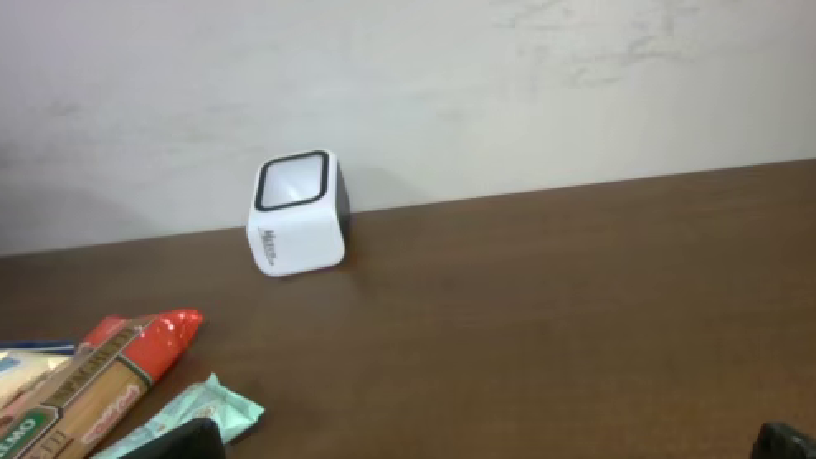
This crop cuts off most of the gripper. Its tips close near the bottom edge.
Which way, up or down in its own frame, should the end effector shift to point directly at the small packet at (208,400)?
Down
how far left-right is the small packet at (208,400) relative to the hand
Left 17.3 cm
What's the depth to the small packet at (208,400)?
~33.2 cm
